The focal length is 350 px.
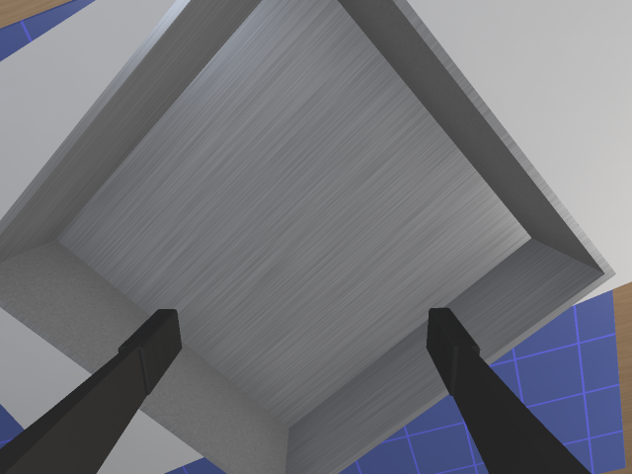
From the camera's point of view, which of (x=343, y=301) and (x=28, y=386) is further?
(x=28, y=386)

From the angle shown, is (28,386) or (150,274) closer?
(150,274)

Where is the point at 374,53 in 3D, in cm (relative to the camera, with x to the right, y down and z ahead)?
(3.9, -12.3, 23.1)

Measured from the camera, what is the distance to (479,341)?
23.2 cm

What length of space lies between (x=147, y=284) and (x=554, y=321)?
1.126 feet

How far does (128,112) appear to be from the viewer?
0.653ft

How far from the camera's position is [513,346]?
0.214 metres

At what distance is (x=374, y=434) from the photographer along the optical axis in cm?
24.0

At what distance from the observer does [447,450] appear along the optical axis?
0.337 m

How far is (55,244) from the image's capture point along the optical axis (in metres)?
0.265

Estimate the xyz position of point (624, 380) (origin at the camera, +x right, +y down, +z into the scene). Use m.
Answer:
(0.957, 0.445, 1.071)

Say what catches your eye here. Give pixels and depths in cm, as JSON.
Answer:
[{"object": "bin", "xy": [290, 227], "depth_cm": 26.6}]

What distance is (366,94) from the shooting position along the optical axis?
239mm

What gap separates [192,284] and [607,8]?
0.352m

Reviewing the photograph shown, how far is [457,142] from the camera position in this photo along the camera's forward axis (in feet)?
0.790

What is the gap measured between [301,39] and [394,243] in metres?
0.158

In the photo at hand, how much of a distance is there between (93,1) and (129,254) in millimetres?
175

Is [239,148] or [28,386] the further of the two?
[28,386]
